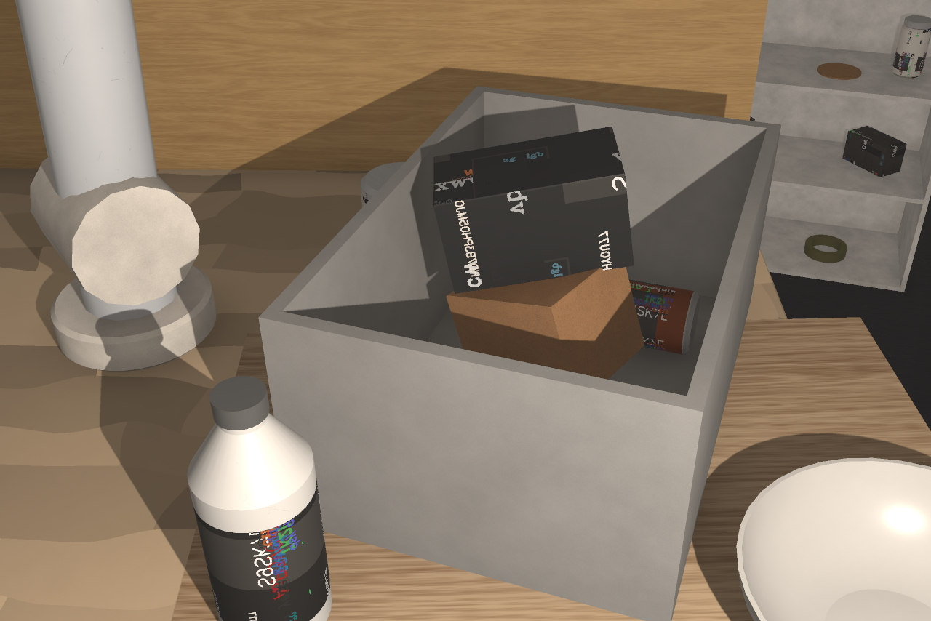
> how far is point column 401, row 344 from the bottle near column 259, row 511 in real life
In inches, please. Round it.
5
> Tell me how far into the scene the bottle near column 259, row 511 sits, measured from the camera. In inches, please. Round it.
21
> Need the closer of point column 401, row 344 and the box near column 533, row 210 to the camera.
point column 401, row 344
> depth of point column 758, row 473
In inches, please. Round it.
29
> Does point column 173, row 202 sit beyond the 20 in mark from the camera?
yes
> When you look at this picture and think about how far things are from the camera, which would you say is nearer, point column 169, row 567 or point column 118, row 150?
point column 169, row 567
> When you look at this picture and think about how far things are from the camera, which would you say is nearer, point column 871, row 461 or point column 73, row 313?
point column 871, row 461
